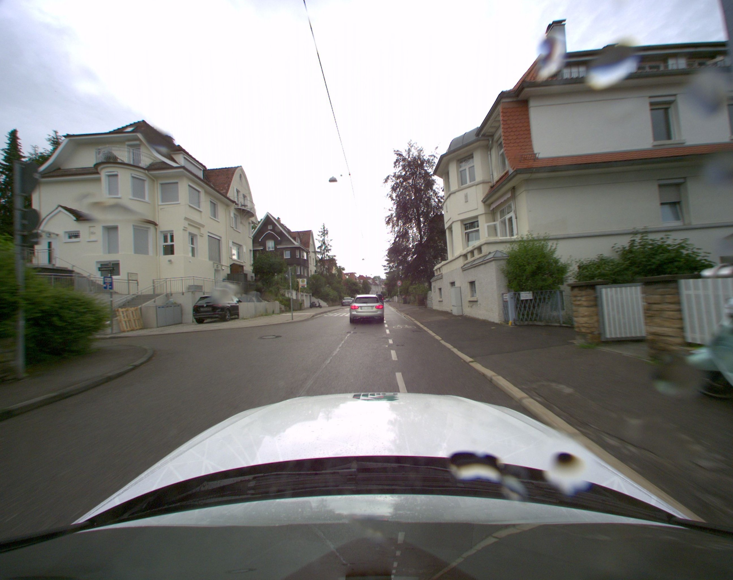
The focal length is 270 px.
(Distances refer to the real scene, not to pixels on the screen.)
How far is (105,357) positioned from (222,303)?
10136 mm

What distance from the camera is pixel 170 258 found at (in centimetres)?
1977

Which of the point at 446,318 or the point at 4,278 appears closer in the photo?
the point at 4,278

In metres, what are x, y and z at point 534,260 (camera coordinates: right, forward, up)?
(5.30, 8.90, 0.89)

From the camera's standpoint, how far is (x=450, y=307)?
15650mm

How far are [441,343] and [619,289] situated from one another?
13.3 ft

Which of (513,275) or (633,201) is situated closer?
(513,275)

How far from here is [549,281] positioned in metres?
8.96

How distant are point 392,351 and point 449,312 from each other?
9513mm

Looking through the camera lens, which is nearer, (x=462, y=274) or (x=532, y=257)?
(x=532, y=257)

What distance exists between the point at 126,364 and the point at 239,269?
2199 centimetres

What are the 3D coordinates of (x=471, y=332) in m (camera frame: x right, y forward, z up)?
(3.15, 8.64, -1.37)

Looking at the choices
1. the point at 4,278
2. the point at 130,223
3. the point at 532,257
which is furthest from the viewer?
the point at 130,223

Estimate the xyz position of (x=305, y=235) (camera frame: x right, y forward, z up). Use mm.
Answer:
(-14310, 59410, 11353)

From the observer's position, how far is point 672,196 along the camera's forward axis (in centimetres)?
1068

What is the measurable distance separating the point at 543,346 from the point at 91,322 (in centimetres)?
1089

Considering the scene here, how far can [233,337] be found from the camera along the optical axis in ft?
30.9

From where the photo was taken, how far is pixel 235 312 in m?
17.6

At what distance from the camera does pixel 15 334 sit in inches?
183

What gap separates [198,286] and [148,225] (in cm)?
624

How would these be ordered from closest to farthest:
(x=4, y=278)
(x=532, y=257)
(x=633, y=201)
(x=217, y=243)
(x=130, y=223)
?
(x=4, y=278), (x=532, y=257), (x=633, y=201), (x=130, y=223), (x=217, y=243)

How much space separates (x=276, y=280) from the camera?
34110 mm

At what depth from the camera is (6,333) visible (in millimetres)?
4589
